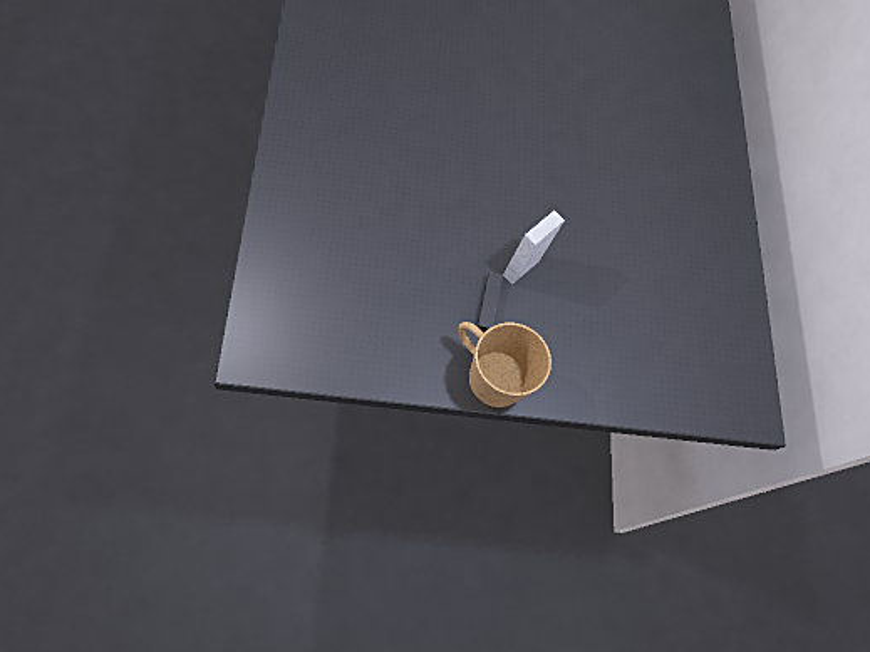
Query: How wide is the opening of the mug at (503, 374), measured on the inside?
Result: Approximately 92 millimetres.
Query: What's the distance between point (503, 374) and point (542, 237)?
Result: Approximately 193 millimetres.
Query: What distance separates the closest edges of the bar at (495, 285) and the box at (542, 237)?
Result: Approximately 8 millimetres.
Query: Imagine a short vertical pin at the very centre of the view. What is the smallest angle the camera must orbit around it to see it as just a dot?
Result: Approximately 24°.
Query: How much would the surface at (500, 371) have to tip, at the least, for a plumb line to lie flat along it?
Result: Approximately 90°.
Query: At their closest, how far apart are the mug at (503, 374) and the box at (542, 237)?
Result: Approximately 100 millimetres.
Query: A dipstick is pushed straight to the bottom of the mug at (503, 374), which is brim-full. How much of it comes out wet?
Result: Approximately 81 millimetres.
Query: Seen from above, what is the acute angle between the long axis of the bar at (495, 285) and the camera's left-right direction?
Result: Approximately 78°.
